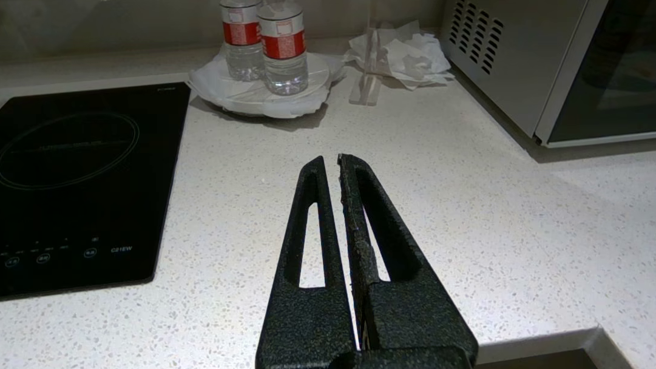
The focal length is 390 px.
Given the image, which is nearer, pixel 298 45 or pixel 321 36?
pixel 298 45

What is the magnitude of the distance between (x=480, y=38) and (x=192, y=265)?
1.732 ft

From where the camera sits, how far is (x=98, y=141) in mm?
539

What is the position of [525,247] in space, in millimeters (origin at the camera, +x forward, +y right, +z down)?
(417, 203, 65)

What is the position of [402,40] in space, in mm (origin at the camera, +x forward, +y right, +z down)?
(717, 133, -262)

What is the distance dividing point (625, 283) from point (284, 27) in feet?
1.57

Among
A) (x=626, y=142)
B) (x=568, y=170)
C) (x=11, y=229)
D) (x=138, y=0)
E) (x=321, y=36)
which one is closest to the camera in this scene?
(x=11, y=229)

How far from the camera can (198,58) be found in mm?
715

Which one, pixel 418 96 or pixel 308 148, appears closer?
pixel 308 148

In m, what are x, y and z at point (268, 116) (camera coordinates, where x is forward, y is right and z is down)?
(0.603, -0.094, -0.106)

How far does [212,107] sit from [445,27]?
1.430ft

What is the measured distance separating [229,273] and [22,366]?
182 millimetres

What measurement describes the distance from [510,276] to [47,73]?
0.80m

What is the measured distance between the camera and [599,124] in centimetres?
49.9

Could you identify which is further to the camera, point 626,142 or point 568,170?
point 626,142

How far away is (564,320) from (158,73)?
706mm

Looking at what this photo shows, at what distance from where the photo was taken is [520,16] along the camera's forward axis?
516 millimetres

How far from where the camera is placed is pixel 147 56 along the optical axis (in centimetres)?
70.1

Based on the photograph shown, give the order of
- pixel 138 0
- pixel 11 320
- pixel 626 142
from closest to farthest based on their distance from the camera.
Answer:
pixel 11 320, pixel 626 142, pixel 138 0

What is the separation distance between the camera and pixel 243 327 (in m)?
0.34

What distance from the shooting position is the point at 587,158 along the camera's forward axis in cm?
53.6

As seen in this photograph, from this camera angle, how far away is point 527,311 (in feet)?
1.18

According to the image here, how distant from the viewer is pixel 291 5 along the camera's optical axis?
1.707 ft
